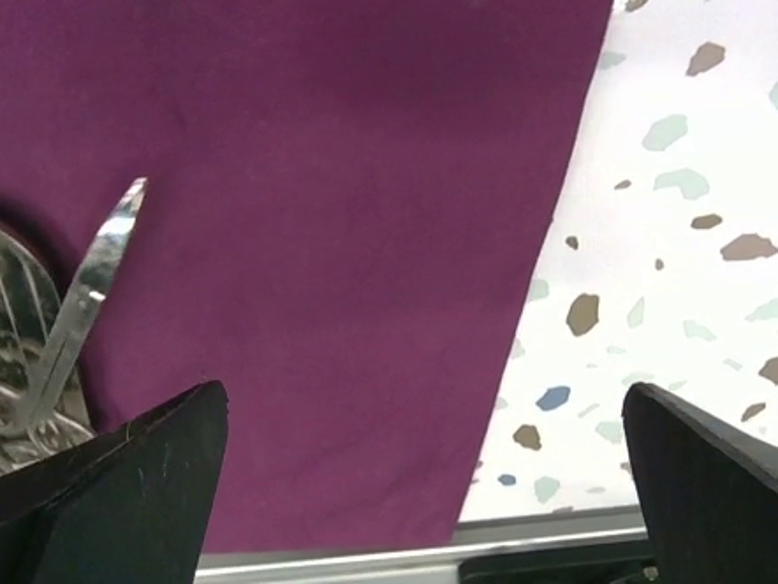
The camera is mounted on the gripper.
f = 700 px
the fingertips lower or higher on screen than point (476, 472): Higher.
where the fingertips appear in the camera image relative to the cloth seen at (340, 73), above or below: Below.
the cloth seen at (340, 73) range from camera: 7.3 inches.
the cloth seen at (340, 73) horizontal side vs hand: Left.
